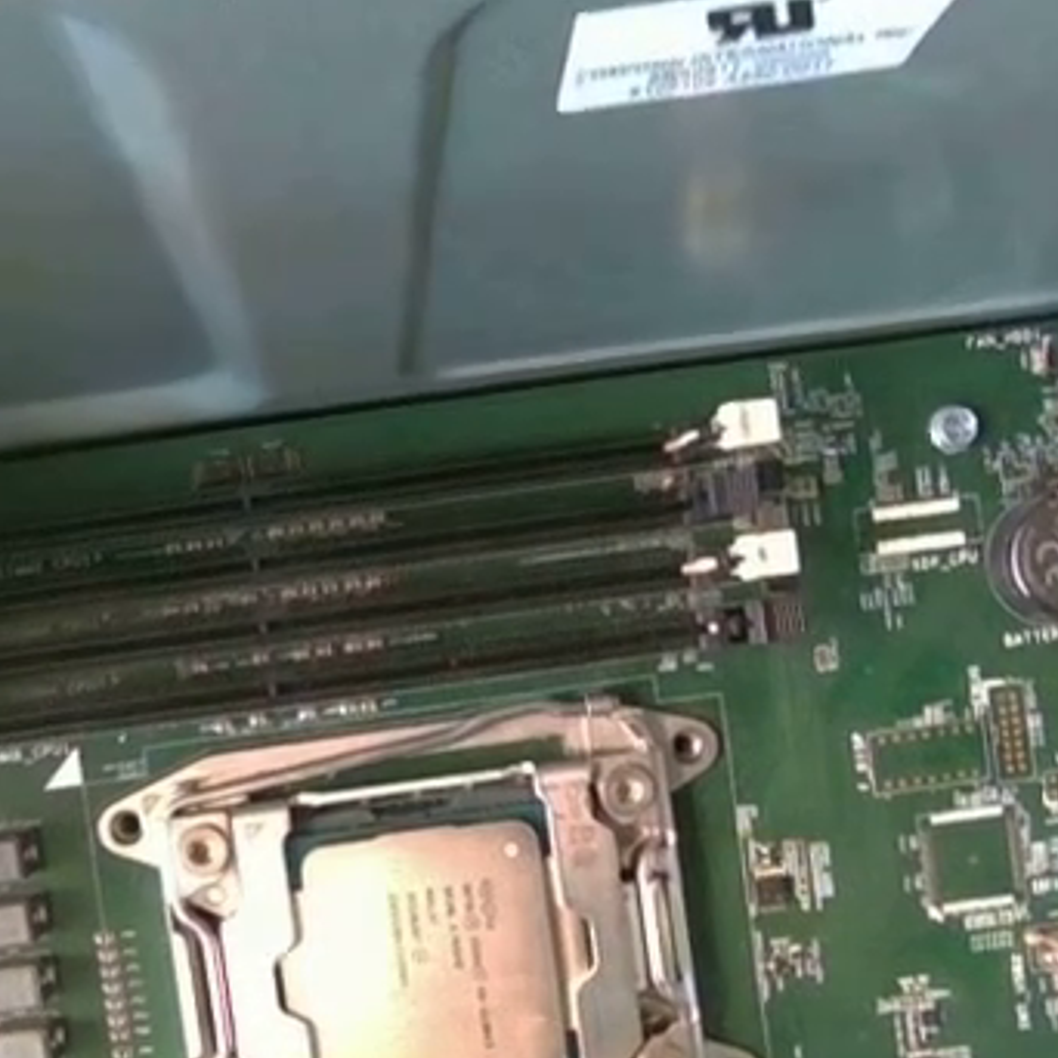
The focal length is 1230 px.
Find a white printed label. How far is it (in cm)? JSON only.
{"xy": [765, 32], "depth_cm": 9.6}
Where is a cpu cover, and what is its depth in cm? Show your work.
Position in the image: (626, 938)
Edges: (177, 992), (686, 917)
Size in pixels = sqrt((686 - 177)^2 + (992 - 917)^2) = 514 px
Real size ≈ 8.3 cm
Depth = focal length * real size / size in pixels = 1230 * 8.3 / 514 = 19.9 cm
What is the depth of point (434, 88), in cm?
9.9
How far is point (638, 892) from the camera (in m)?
0.20
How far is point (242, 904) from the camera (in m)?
0.20
